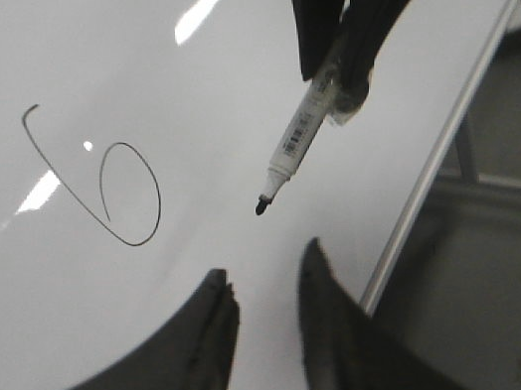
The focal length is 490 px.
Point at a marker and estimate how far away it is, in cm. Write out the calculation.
Pixel: (316, 104)
Edges: (257, 214), (338, 65)
Size in pixels = sqrt((338 - 257)**2 + (214 - 65)**2) = 170 px
True size ~ 8.5 cm
Depth = focal length * true size / size in pixels = 490 * 8.5 / 170 = 24.5 cm
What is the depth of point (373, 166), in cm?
48.3
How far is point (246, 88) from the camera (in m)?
0.432
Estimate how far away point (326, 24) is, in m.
0.228
